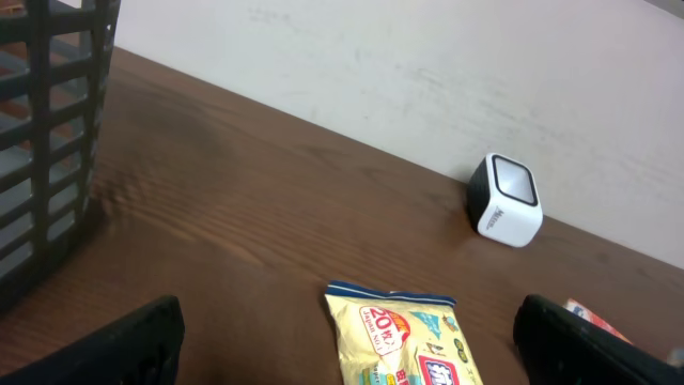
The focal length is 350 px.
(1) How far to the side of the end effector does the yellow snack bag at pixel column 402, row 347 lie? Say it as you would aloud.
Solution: right forty-three millimetres
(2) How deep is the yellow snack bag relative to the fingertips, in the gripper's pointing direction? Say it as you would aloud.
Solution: one hundred seven millimetres
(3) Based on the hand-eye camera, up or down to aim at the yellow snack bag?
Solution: down
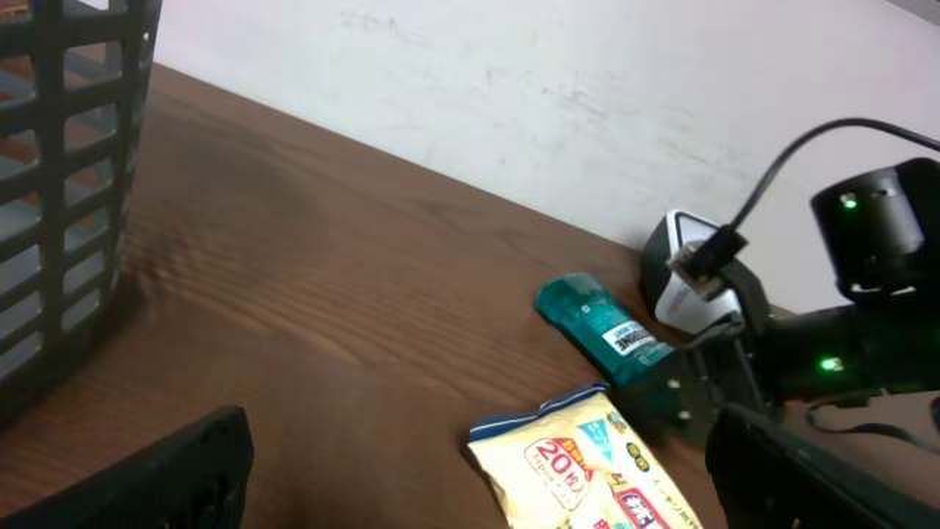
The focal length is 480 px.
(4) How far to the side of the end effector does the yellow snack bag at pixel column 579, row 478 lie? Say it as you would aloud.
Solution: right fifty-eight millimetres
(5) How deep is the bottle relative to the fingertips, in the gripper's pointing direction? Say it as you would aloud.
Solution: two hundred ninety millimetres
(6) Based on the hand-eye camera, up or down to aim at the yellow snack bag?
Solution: down
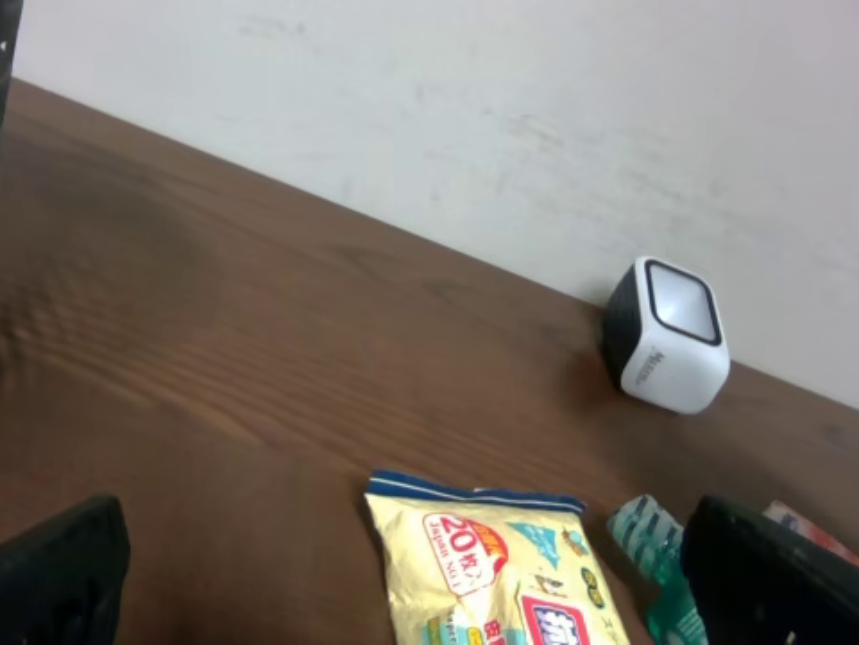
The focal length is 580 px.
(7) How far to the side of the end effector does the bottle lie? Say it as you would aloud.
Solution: right one hundred forty-two millimetres
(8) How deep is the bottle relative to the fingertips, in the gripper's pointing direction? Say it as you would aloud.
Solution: one hundred seventy-two millimetres
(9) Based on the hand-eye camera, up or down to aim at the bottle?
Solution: down
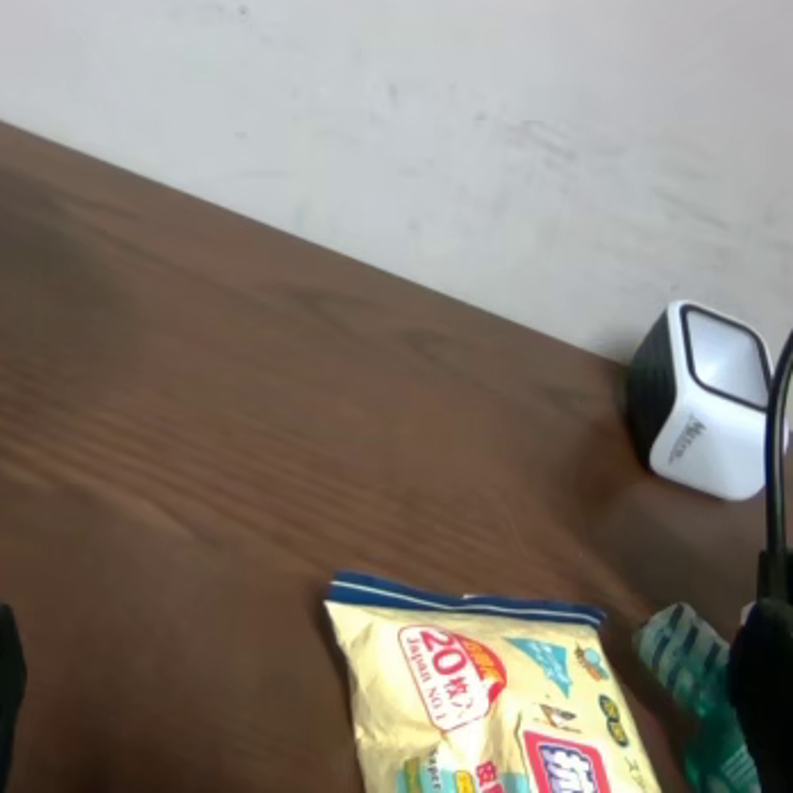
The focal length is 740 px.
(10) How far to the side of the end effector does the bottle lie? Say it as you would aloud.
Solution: right one hundred forty millimetres
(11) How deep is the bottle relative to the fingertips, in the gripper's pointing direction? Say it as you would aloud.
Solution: one hundred sixty-nine millimetres
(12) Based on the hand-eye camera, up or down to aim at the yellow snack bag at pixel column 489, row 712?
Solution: down
